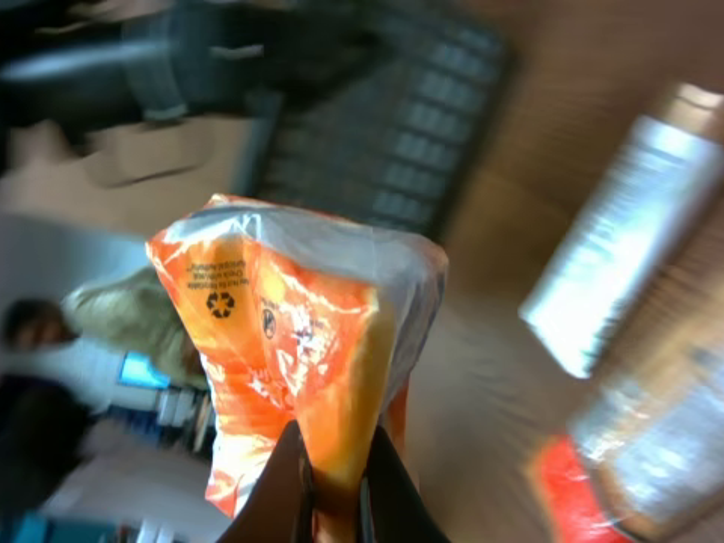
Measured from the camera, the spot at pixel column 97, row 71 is 25.3 cm away.
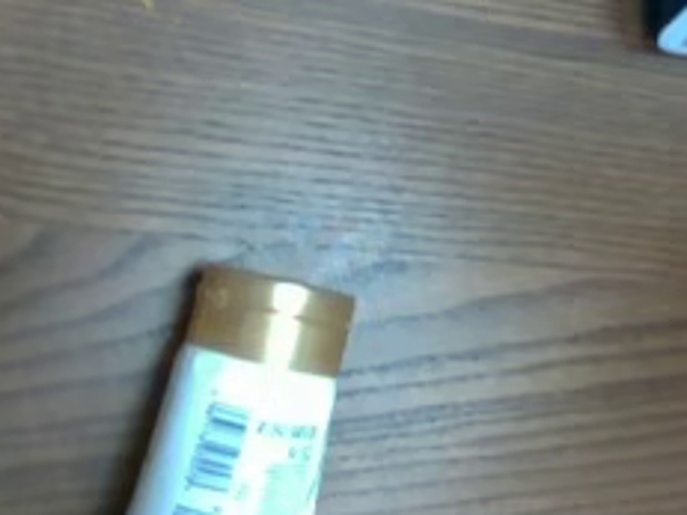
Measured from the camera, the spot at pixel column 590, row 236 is 36.2 cm away.
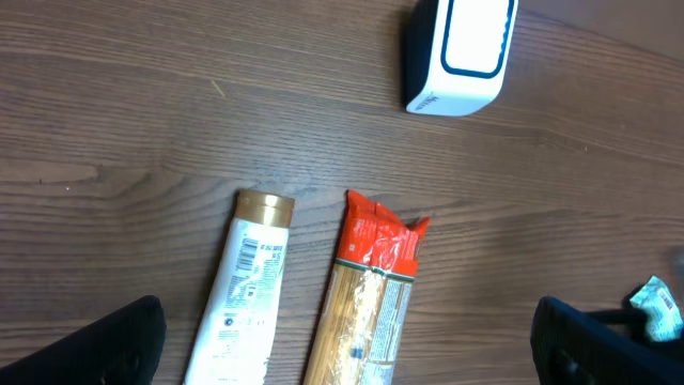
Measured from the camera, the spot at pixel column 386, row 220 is 34.1 cm away.
